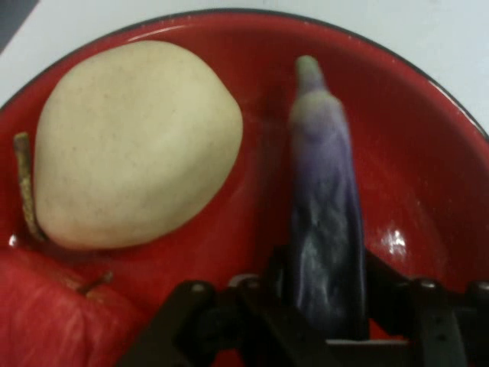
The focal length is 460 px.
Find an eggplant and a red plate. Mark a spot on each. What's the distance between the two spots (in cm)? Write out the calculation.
Eggplant: pixel (325, 267), depth ≈ 15.1 cm
Red plate: pixel (422, 149), depth ≈ 20.2 cm
Offset across the image ≈ 6.6 cm
Depth offset = 20.2 − 15.1 = 5.1 cm
Distance = √(offset across the image² + depth offset²) = √(6.6² + 5.1²) = 8.3 cm
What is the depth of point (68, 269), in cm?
18.3
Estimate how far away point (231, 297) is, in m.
0.138
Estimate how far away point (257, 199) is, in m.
0.216
